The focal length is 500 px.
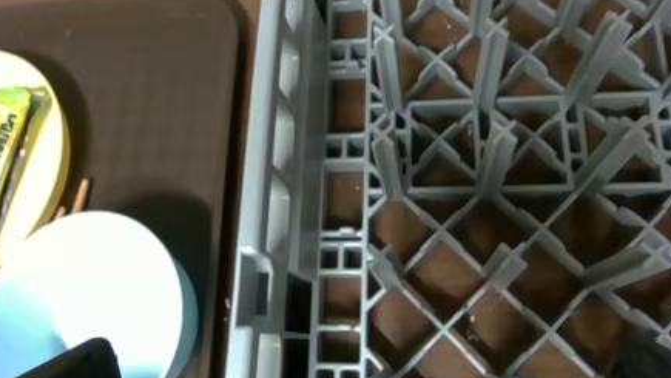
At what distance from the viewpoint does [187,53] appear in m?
0.363

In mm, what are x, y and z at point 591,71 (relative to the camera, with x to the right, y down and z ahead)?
(131, -60, 250)

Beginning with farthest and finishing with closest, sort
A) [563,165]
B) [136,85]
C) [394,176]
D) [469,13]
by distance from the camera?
[136,85] → [469,13] → [563,165] → [394,176]

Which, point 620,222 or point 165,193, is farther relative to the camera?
point 165,193

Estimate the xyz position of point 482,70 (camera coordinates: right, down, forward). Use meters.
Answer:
(0.076, -0.061, 0.256)

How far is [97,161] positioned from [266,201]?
0.190m

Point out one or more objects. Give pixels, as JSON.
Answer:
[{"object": "grey rack", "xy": [514, 153]}]

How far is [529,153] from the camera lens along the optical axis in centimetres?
29.0

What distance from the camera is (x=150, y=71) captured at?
36.5cm

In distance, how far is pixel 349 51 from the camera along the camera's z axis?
1.057 feet

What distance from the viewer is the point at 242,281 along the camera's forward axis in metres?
0.207

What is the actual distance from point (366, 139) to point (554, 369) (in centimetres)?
16.4

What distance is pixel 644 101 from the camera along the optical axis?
0.920 feet

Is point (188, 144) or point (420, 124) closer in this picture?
point (420, 124)

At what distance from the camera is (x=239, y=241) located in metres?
0.209

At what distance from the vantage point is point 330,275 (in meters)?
0.283

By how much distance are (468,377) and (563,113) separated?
0.518ft

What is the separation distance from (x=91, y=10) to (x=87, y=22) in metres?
0.011
